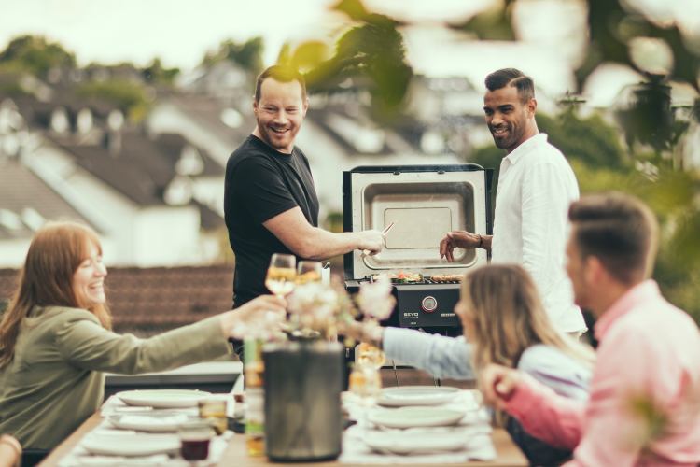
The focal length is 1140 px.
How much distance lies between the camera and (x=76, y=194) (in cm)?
4672

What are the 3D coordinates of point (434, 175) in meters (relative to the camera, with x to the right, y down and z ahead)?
(0.31, -0.22, 4.23)

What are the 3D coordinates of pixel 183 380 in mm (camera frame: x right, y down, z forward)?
(-789, 696, 5387)

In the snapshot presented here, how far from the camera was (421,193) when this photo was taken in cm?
436

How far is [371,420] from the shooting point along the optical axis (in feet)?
7.91

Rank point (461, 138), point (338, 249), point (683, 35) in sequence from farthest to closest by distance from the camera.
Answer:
point (461, 138) > point (338, 249) > point (683, 35)

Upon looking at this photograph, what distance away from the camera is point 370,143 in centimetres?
6056

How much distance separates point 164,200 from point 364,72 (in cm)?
4937

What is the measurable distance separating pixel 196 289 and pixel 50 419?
1118 cm

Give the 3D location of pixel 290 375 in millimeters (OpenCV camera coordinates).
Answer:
(-108, 258, 2078)

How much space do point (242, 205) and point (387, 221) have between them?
38.9 inches

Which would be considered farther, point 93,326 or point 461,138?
point 461,138

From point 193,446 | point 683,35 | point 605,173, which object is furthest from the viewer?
point 605,173

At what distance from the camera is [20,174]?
43.8 meters

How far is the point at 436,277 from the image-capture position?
404 centimetres

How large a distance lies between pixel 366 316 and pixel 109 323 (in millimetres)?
1010

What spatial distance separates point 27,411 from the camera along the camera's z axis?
2.79m

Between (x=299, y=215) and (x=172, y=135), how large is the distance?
56543 mm

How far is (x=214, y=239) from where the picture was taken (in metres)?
47.8

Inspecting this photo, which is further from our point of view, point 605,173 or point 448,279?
point 605,173

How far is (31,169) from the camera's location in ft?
146

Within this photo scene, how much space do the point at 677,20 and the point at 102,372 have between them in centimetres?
243

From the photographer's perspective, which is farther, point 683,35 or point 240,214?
point 240,214
